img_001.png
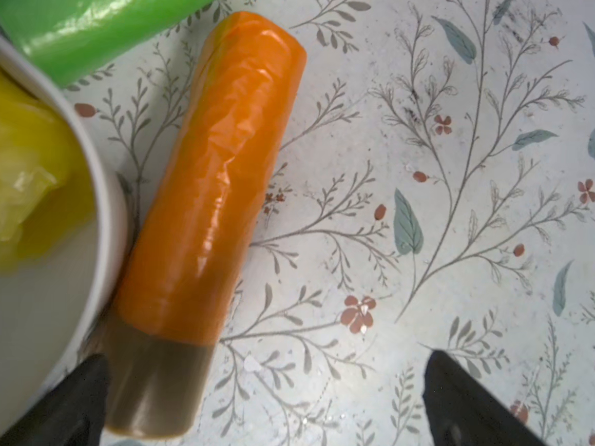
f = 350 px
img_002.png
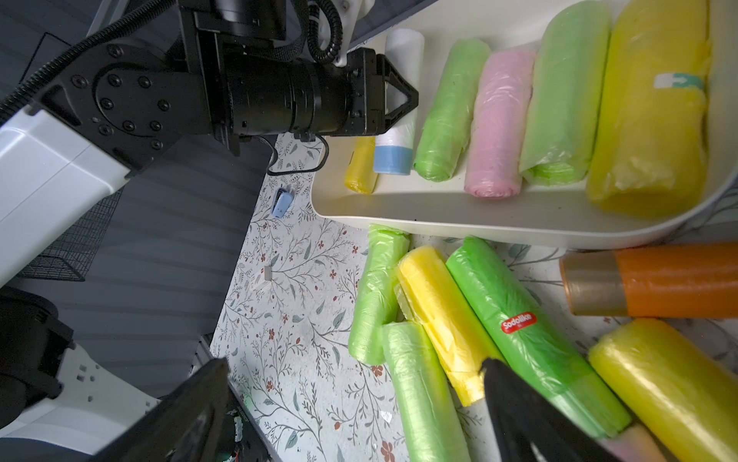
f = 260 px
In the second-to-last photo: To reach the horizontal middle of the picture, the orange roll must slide right.
